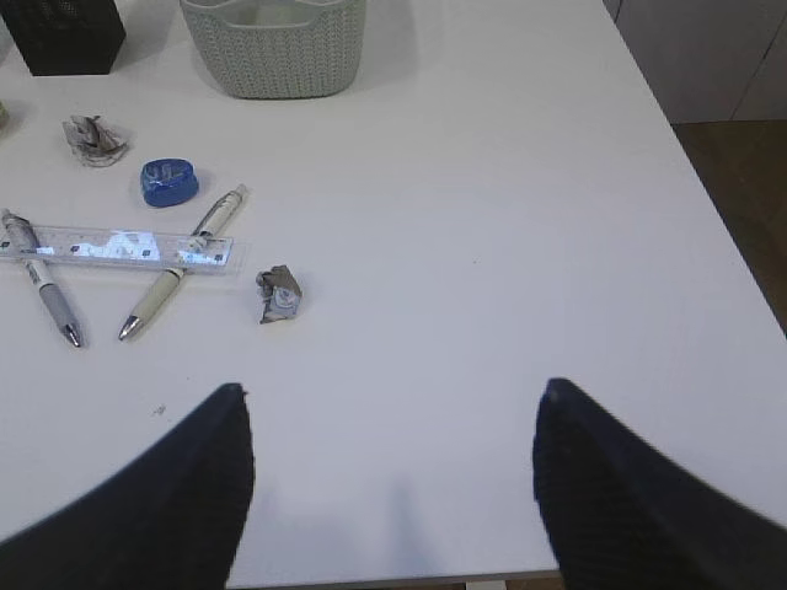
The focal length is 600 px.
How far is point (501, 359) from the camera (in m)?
0.377
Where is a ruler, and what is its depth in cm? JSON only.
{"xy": [127, 248], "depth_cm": 41.7}
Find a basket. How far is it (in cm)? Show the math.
Location: (263, 48)
Endpoints: (198, 49), (360, 49)
Size in pixels = 360 − 198 = 162 px
Real size ≈ 13.5 cm
Depth = focal length × real size / size in pixels = 600 × 13.5 / 162 = 50.0 cm
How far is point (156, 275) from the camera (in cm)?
41.7
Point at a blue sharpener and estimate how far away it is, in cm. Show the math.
Location: (167, 178)
Endpoints: (163, 160), (174, 204)
Size in pixels = √((174 − 163)² + (204 − 160)²) = 45 px
Real size ≈ 3.6 cm
Depth = focal length × real size / size in pixels = 600 × 3.6 / 45 = 48.0 cm
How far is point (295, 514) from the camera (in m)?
0.319
